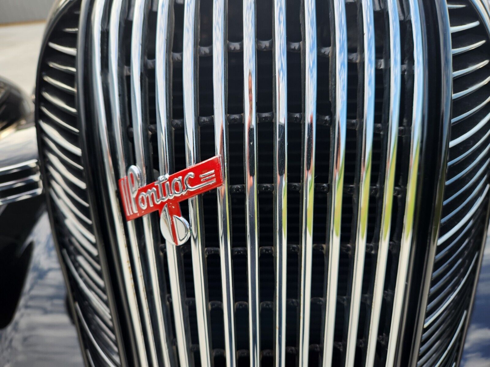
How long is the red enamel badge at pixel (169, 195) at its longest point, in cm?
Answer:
I'd guess 10 centimeters.
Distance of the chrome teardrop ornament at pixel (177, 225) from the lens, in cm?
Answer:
The camera is 69 centimeters from the chrome teardrop ornament at pixel (177, 225).
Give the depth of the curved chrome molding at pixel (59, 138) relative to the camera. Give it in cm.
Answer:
I'd say 75 centimeters.
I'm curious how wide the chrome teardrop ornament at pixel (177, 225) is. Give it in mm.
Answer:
I'd say 29 millimeters.
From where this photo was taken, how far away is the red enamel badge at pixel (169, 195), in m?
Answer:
Looks like 0.68 meters.
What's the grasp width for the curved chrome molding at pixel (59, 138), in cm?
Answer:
Maybe 1 centimeter.
